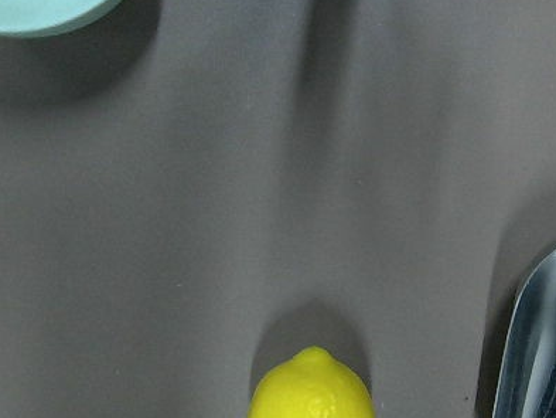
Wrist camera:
Query: How far off is the spot at <78, 411> from whoever took this picture? Answer in a sentence.
Result: The camera is separated from the spot at <78, 411> by 34.5 cm.
Query: Can you measure the spot at <40, 163> to the spot at <490, 381>? Answer in a sentence.
Result: The segment joining the spot at <40, 163> and the spot at <490, 381> has a length of 26.8 cm.
Query: distance the spot at <435, 47> and the spot at <416, 46>
Answer in a sentence.
Result: A straight line from the spot at <435, 47> to the spot at <416, 46> would be 1.0 cm long.
Query: What's the camera's distance to the spot at <490, 381>? Answer in a sentence.
Result: The spot at <490, 381> sits 34.9 cm from the camera.
Query: Q: distance between the spot at <78, 411> and the spot at <508, 3>? Answer in a sentence.
Result: Measured in 3D, the distance from the spot at <78, 411> to the spot at <508, 3> is 32.0 cm.
